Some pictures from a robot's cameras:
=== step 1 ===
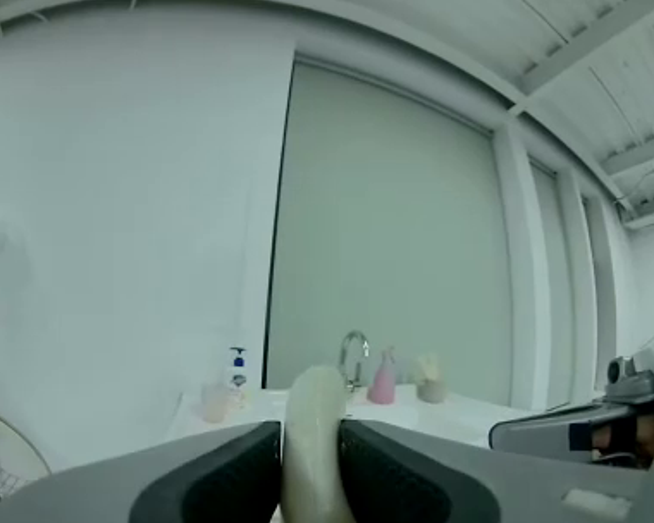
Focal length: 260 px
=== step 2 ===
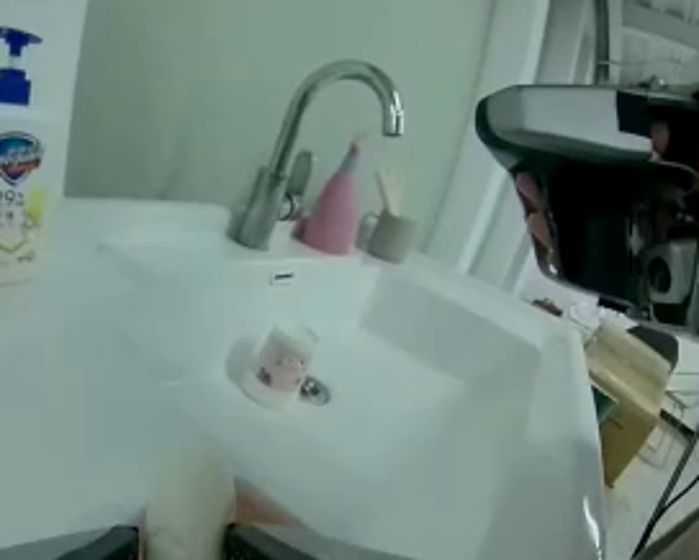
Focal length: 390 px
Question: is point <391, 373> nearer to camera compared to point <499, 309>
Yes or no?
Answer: Yes.

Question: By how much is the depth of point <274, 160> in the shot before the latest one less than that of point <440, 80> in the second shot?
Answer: 31.1 cm.

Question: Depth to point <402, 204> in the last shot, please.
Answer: 92.5 cm.

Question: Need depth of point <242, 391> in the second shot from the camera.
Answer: 44.8 cm.

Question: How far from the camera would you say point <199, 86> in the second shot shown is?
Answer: 58.7 cm.

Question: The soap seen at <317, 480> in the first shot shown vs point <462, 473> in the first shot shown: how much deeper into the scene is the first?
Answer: 2.8 cm.

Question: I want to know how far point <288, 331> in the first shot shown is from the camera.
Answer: 103.3 cm.

